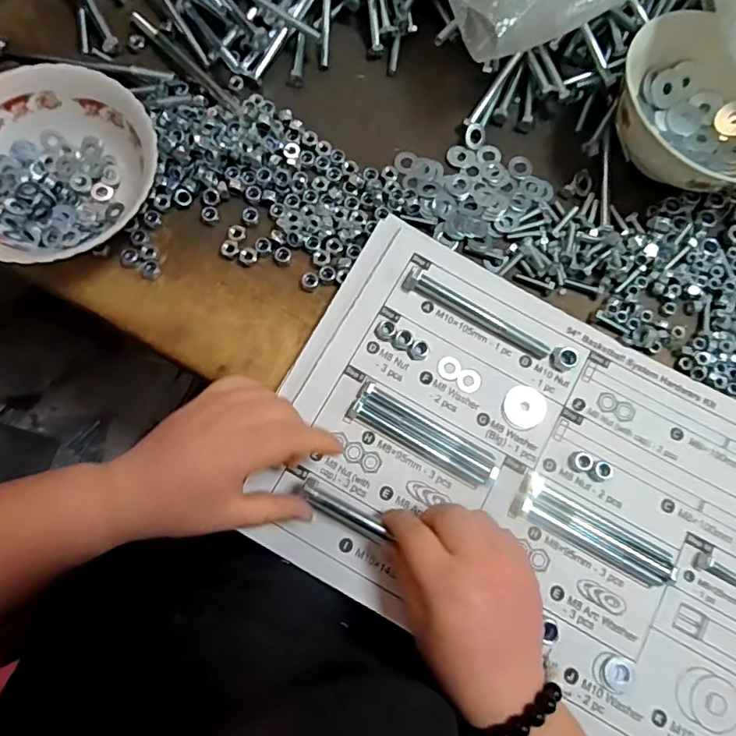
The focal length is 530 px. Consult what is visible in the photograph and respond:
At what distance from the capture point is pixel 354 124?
1.417 feet

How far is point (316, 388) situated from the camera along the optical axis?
36.2cm

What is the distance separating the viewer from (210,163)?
401 millimetres

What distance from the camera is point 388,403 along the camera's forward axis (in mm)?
353

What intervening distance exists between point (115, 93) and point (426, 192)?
0.235m

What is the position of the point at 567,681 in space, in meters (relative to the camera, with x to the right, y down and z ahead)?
(0.123, 0.194, 0.325)

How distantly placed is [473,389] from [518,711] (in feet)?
0.616

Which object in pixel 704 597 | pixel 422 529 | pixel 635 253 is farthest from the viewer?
pixel 635 253

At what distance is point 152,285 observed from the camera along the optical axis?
1.286ft

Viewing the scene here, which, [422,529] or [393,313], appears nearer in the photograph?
[422,529]

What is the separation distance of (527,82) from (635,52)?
8.5 centimetres

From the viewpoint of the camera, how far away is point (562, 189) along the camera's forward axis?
0.416 metres

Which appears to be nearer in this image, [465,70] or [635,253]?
[635,253]

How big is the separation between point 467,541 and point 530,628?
2.19 inches

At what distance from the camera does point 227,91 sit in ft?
1.402

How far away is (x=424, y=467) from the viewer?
0.354 meters

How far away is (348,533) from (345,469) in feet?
0.134

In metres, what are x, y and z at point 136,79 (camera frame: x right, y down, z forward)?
(-0.186, -0.232, 0.423)

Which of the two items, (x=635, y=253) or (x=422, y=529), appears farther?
(x=635, y=253)

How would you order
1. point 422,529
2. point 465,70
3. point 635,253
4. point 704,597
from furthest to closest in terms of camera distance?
point 465,70
point 635,253
point 704,597
point 422,529

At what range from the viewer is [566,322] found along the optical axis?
0.383 meters

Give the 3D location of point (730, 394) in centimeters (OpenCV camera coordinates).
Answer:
(26.1, 1.9, 38.0)

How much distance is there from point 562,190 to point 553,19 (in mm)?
116
